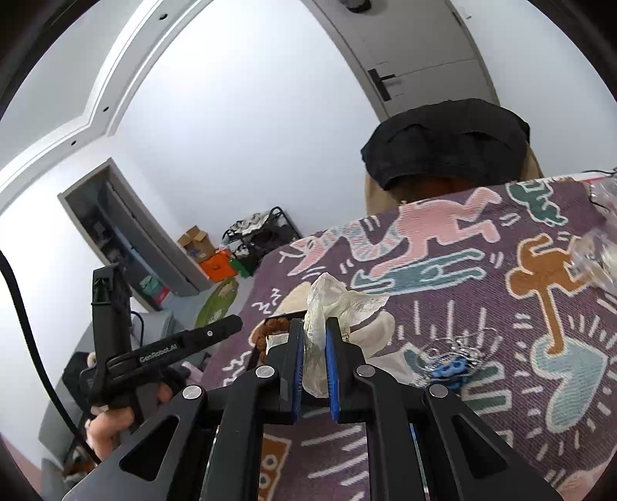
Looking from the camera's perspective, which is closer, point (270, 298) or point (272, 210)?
point (270, 298)

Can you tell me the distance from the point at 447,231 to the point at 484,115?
365 mm

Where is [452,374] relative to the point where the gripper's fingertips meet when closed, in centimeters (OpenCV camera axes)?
(13.8, 7.1, 5.8)

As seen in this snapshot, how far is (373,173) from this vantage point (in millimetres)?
578

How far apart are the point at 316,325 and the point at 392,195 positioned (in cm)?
54.9

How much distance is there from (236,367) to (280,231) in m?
1.621

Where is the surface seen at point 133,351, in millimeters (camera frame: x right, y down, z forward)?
(-137, 66, 135)

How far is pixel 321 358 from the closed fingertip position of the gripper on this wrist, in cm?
1.8

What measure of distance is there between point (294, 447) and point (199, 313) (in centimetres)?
247.7

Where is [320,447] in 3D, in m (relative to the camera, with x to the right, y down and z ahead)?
(0.009, 0.205, 0.210)

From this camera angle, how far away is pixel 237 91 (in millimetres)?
1334

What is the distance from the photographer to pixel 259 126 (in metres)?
1.509

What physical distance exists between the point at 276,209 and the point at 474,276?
5.838ft

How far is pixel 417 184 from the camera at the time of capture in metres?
0.548

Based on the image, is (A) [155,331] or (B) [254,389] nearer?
(B) [254,389]

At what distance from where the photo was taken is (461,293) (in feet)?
0.876

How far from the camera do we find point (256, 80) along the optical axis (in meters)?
1.259

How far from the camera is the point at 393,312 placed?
1.007 ft

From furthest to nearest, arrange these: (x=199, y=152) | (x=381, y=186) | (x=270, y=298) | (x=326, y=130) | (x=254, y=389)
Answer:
(x=199, y=152) → (x=326, y=130) → (x=381, y=186) → (x=270, y=298) → (x=254, y=389)

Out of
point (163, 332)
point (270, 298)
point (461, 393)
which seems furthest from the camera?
point (163, 332)

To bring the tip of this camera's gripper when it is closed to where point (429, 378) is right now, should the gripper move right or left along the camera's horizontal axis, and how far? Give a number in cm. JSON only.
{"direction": "right", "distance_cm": 12.5}

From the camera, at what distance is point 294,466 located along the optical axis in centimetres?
19.9

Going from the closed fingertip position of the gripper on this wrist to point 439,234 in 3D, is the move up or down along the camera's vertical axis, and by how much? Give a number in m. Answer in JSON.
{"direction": "up", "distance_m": 0.090}

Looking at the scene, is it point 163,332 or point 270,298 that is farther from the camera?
point 163,332

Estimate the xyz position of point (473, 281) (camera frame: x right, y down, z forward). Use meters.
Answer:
(0.214, 0.022, 0.264)

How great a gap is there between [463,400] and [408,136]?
1.916ft

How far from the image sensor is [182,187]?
2038 millimetres
